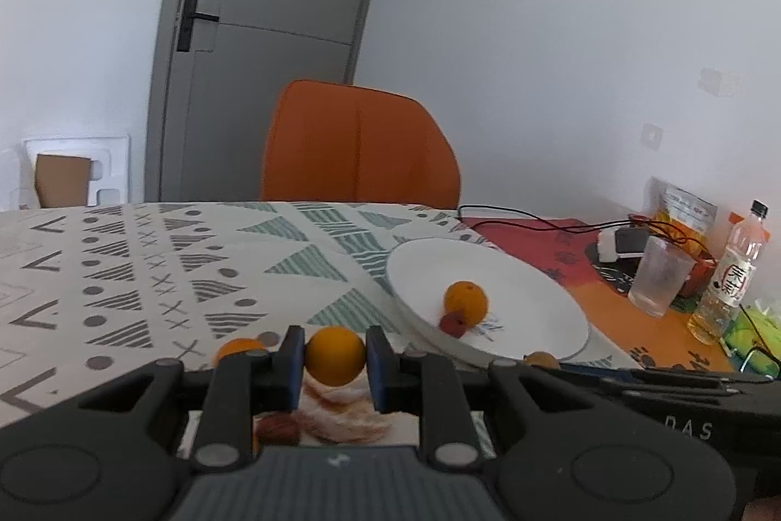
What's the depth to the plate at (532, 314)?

37.8 cm

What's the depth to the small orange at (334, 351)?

13.0 cm

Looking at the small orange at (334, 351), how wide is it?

2.0 cm

